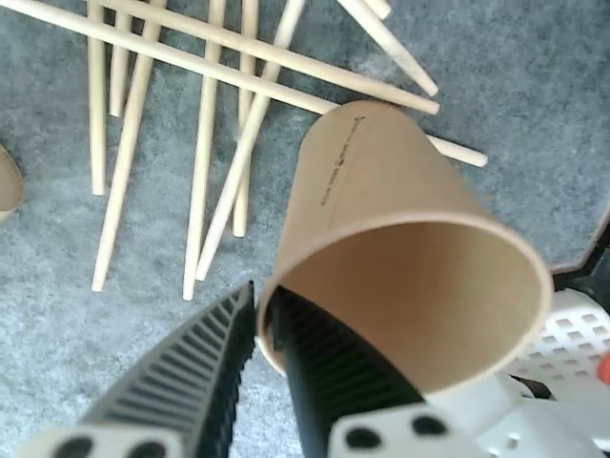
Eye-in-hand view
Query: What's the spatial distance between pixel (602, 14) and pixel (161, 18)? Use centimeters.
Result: 16.4 cm
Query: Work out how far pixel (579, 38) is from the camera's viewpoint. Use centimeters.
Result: 16.6 cm
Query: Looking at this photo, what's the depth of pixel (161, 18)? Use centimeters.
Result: 15.4 cm
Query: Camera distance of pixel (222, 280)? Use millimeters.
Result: 212 mm
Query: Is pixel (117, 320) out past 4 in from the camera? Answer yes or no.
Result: Yes
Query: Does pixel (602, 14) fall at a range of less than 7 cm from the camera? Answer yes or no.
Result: No
